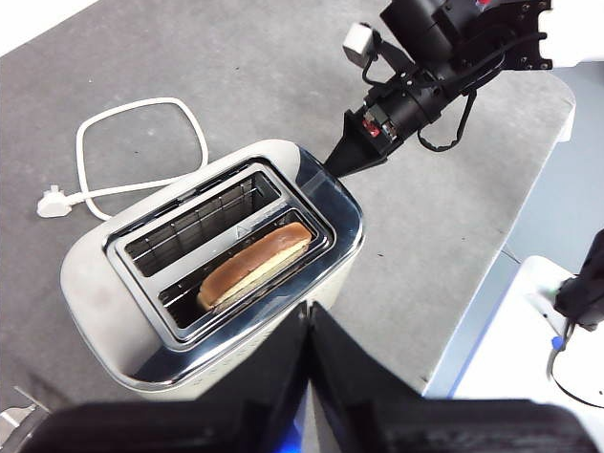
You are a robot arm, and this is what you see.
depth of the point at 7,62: 68.7 cm
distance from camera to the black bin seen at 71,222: no black bin visible
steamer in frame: false
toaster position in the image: 101,313
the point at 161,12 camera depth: 77.7 cm
